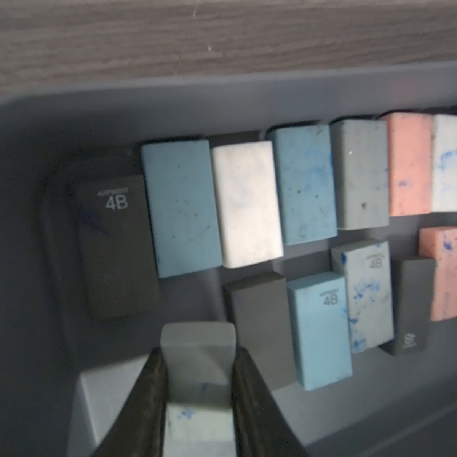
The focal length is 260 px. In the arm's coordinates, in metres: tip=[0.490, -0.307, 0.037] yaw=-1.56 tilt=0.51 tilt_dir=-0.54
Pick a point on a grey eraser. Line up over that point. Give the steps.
Grey eraser: pixel (197, 380)
Spot straight below the gripper: (195, 364)
Offset right in the picture ≈ -0.003 m
Offset up in the picture ≈ 0.003 m
Picture right, in the arm's axes = (cos(yaw), sin(yaw)) = (cos(-1.56), sin(-1.56)) = (0.011, -1.000)
Picture up, in the arm's axes = (-sin(yaw), cos(yaw)) = (1.000, 0.011)
Move = offset right × picture right + offset up × picture up = -0.003 × (0.011, -1.000) + 0.003 × (1.000, 0.011) = (0.003, 0.003) m
New position = tip + move = (0.490, -0.307) + (0.003, 0.003) = (0.493, -0.304) m
Distance to move = √(0.003² + 0.003²) = 0.004 m
Lined up already (within 0.02 m)? 0.004 < 0.02, so yes
